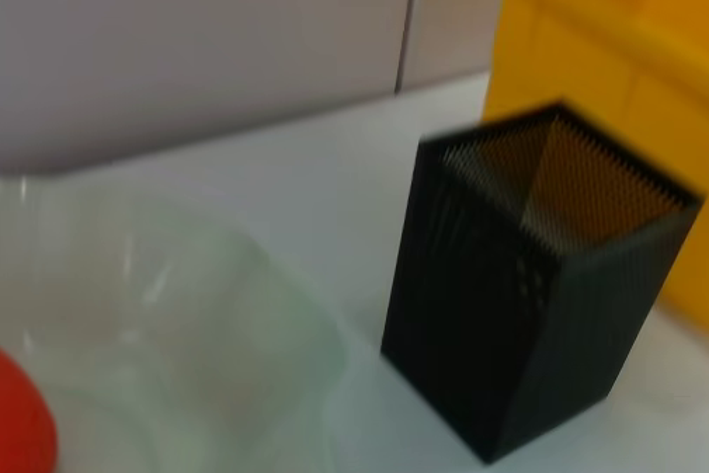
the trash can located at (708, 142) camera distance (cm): 35.6
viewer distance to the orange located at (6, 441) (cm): 25.0
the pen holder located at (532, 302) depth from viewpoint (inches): 10.8
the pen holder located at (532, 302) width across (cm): 10.2
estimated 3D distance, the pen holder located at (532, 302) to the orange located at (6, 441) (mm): 163
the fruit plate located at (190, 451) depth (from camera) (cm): 31.2
